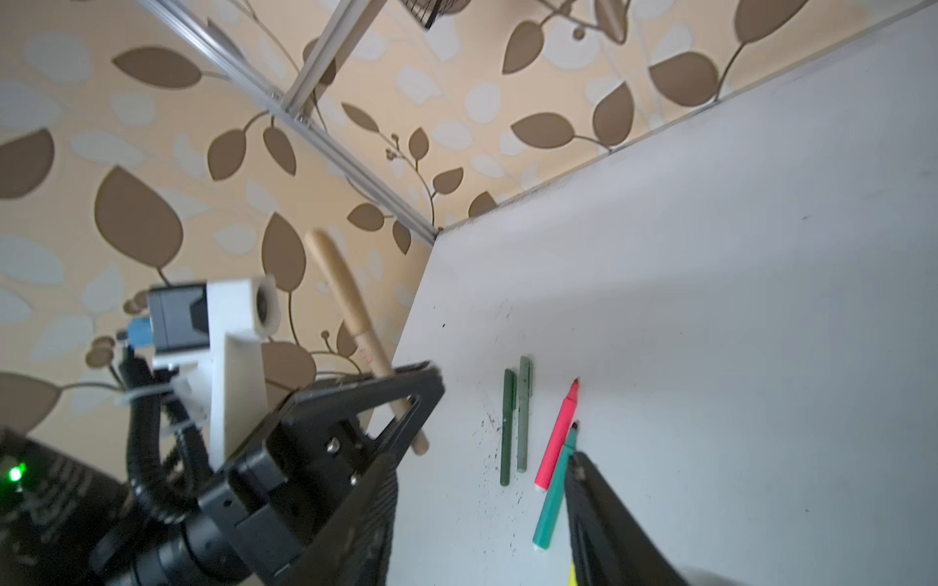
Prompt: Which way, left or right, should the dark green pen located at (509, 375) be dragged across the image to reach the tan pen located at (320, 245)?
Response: left

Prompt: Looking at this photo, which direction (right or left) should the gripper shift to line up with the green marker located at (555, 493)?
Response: right

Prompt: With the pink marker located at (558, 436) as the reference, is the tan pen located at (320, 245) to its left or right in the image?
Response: left

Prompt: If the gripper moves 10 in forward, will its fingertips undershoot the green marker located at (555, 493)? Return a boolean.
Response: false

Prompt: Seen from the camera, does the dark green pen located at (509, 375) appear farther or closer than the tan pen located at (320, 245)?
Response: farther

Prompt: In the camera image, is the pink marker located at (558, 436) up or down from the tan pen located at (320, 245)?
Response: down

